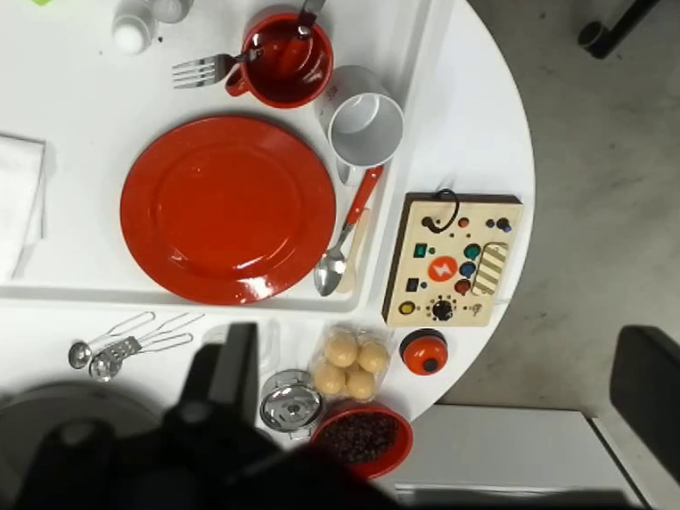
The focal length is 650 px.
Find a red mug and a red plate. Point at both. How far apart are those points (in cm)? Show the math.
Red mug: pixel (287, 73), depth ≈ 67.4 cm
Red plate: pixel (227, 211), depth ≈ 78.6 cm
Offset in the image plane ≈ 15.2 cm
Depth offset = 78.6 − 67.4 = 11.2 cm
Straight-line distance = √(offset in the image plane² + depth offset²) = √(15.2² + 11.2²) = 18.9 cm
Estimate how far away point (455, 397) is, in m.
2.096
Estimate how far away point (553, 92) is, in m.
1.555
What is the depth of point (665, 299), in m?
1.957
